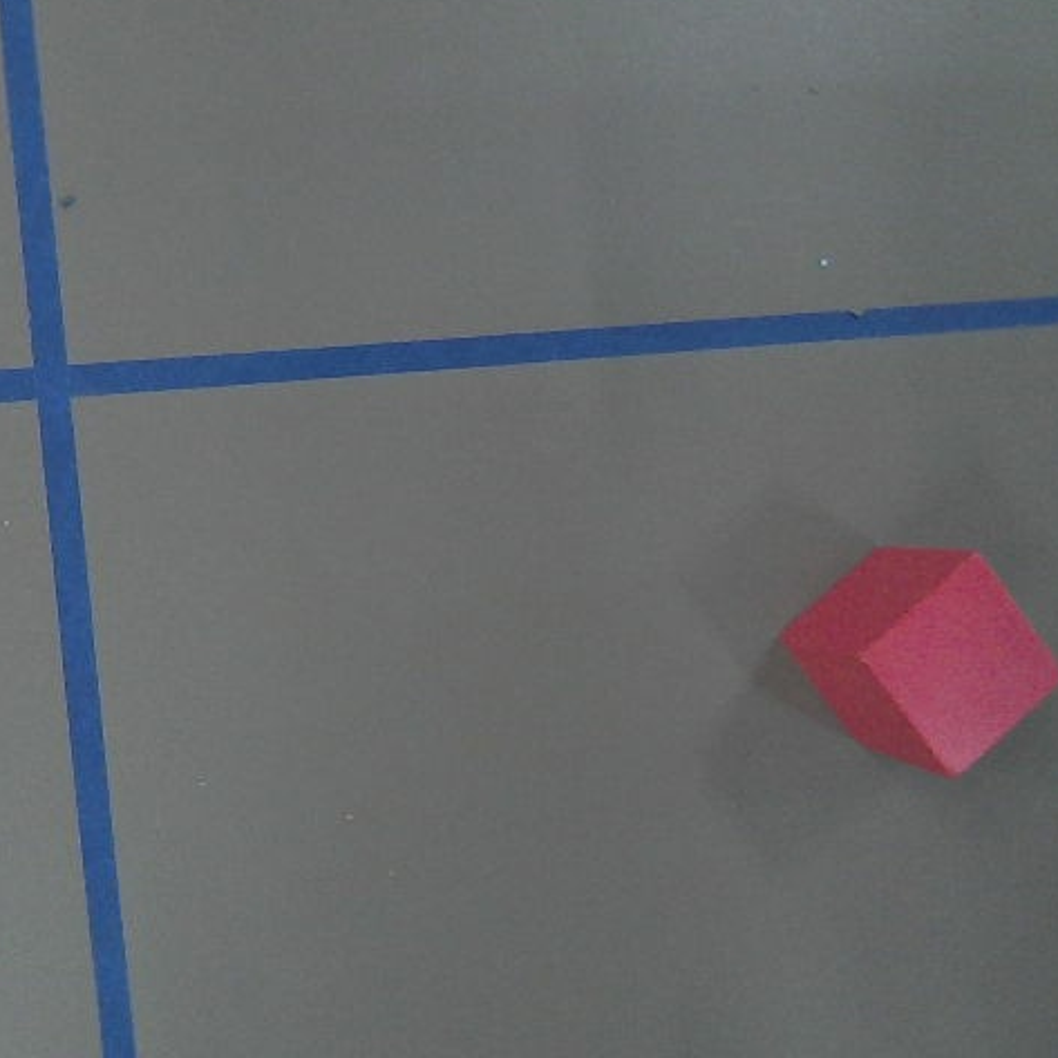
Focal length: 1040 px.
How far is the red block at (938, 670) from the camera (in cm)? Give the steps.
True size ~ 7.1 cm
Endpoints: (851, 570), (998, 739)
Size in pixels = sqrt((998 - 851)**2 + (739 - 570)**2) = 224 px
Distance = focal length * true size / size in pixels = 1040 * 7.1 / 224 = 33.0 cm
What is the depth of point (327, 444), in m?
0.348
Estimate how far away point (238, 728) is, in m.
0.343
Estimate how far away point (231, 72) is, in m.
0.344
